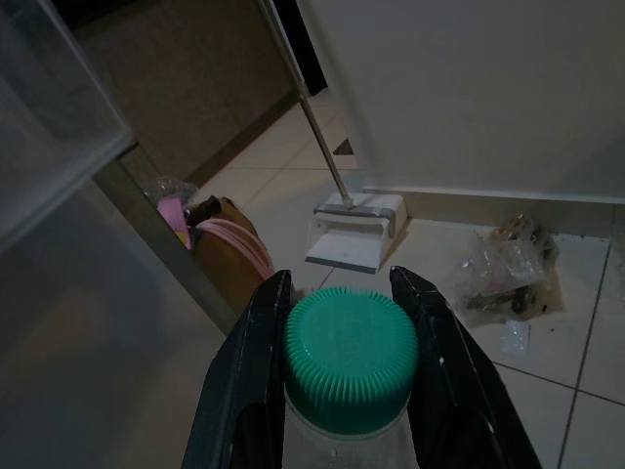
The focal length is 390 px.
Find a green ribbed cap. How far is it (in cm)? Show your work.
Location: (350, 339)
Endpoints: (351, 290), (351, 434)
Apparent size = 434 - 290 = 144 px
True size ≈ 2.8 cm
Distance from the camera = focal length * true size / apparent size = 390 * 2.8 / 144 = 7.6 cm
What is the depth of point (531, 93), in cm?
67.5
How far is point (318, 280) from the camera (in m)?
0.96
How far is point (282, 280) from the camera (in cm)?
9.4
